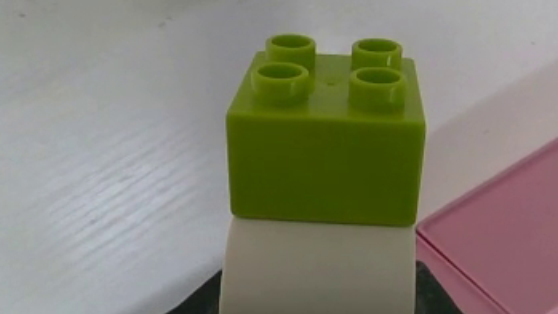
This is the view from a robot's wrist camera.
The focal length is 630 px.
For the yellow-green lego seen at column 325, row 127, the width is 3.1 centimetres.
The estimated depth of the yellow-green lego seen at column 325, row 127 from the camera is 9.9 centimetres.
